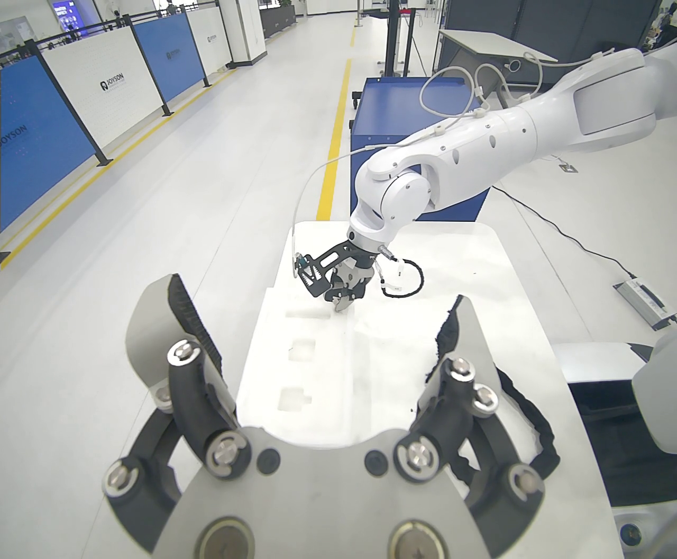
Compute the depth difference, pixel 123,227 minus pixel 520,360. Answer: 1.41 meters
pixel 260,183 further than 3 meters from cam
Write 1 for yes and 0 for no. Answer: 0
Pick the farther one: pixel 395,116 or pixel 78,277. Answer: pixel 78,277
